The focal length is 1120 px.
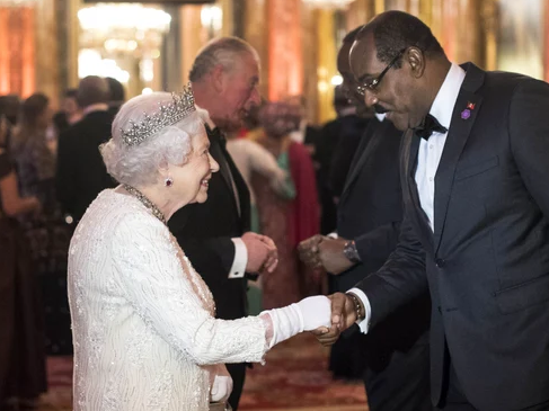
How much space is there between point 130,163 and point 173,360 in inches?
19.6

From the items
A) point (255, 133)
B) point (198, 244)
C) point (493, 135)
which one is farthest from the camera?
point (255, 133)

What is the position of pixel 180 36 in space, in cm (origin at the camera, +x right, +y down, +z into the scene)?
(-304, -551, 3661)

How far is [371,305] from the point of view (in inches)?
135

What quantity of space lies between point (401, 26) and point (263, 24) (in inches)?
627

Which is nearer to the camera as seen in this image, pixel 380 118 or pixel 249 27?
pixel 380 118

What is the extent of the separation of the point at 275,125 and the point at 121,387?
646 cm

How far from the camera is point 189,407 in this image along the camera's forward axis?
2.78m

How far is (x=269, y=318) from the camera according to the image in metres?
2.73

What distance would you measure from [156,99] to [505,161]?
3.02 ft

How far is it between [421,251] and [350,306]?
381 mm

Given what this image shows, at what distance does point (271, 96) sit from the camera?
61.4ft

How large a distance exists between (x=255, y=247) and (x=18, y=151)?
5994 mm

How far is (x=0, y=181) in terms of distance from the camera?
682 cm

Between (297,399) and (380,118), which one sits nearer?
(380,118)

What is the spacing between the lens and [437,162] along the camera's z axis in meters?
3.10

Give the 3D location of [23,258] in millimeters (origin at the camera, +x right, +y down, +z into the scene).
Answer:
(-1583, 334, 7086)

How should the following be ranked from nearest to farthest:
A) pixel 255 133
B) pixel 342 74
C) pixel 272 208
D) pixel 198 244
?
1. pixel 198 244
2. pixel 342 74
3. pixel 272 208
4. pixel 255 133

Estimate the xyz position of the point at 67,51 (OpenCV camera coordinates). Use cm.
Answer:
(-345, -257, 1877)

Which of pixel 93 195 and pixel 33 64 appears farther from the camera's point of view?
pixel 33 64

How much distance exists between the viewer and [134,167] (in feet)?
9.10

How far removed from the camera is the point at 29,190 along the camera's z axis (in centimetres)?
950

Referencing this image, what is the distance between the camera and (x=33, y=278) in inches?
280
